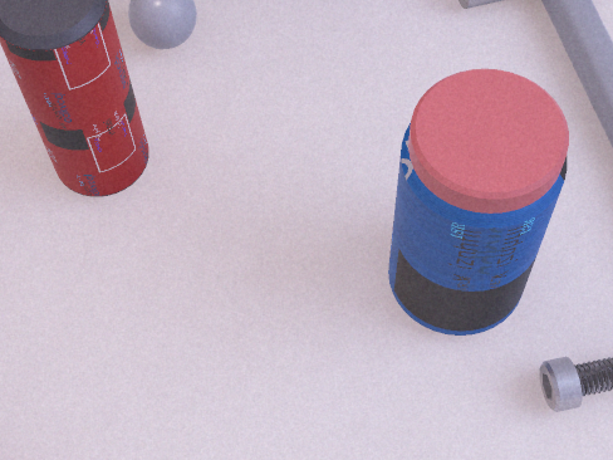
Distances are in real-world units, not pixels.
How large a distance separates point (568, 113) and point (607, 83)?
0.029 metres

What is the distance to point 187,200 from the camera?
57.1cm

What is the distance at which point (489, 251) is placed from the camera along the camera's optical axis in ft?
1.460

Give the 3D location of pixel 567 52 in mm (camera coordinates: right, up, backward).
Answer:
(149, 101, -602)

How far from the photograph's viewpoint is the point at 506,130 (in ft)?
1.395

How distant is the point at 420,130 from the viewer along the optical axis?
1.399 feet

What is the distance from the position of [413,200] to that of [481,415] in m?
0.129

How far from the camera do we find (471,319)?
506mm

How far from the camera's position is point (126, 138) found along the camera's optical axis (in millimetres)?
540

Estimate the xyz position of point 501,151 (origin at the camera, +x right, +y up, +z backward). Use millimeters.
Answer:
(78, 31, -420)

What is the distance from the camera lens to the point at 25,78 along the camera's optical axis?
1.585ft

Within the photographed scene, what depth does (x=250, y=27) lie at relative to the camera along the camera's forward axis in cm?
62.9

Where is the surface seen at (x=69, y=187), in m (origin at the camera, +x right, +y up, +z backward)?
(-0.129, 0.023, -0.570)

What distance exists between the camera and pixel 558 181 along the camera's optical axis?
1.424 ft

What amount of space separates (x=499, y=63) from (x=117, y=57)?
0.232 meters
